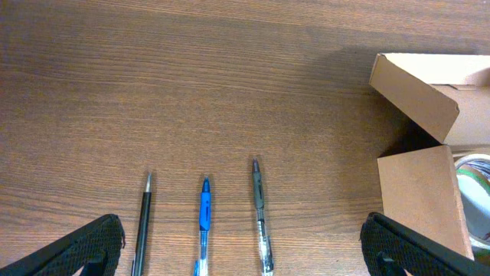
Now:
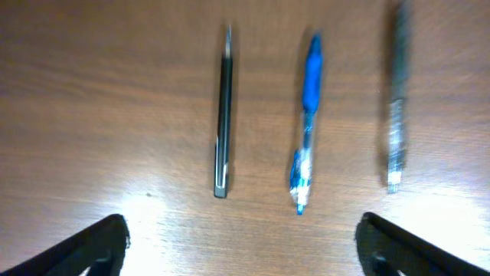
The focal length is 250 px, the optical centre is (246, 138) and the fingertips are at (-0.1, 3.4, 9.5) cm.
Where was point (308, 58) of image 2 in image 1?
[201, 194]
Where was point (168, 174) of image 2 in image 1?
out of view
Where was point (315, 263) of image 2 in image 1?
out of view
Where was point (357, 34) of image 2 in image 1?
[233, 177]
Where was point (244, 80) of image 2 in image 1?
[159, 208]
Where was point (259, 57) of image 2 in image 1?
[170, 192]
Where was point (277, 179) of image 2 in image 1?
out of view
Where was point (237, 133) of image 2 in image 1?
[152, 249]
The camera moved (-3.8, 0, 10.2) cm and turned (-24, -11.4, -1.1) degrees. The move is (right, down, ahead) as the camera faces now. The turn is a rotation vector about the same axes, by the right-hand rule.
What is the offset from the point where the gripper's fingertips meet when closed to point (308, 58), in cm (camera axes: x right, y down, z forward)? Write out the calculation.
In image 1: (201, 194)
Lens distortion: small
Without the rotation = (201, 194) rotated by (24, 11.4, 1.1) degrees = (252, 87)
Disparity in x = 252 - 308 = -56 px
Pixels from centre = 252 - 246 = 6 px
Depth = (focal length · move right - pixels from centre · move ahead) / disparity = (250 · (-3.8) - 6 · 10.2) / (-56) = (-950 - 61.2) / (-56) = -1011.2 / (-56) = 18.1 cm
Right of the camera = (x - centre x) · depth / focal length = (308 - 246) · 18.1 / 250 = 4.5 cm
Down from the camera = (y - centre y) · depth / focal length = (58 - 138) · 18.1 / 250 = -5.8 cm
From the fingertips = (right, down, depth) - fingertips = (4.5, -5.8, 18.1) - (-0.1, 3.4, 9.5) = (4.6, -9.2, 8.6) cm
If I closed now, would that point be between the fingertips? no
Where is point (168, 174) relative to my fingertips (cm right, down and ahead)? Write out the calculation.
In image 1: out of view, so can't triangulate
Depth by eye ≈ 22.3 cm
Right of the camera = (x - centre x) · depth / focal length = (168 - 246) · 22.3 / 250 = -7.0 cm
Down from the camera = (y - centre y) · depth / focal length = (174 - 138) · 22.3 / 250 = 3.2 cm
From the fingertips = (right, down, depth) - fingertips = (-7.0, 3.2, 22.3) - (-0.1, 3.4, 9.5) = (-6.9, -0.2, 12.8) cm
If I closed now, would that point be between the fingertips? no
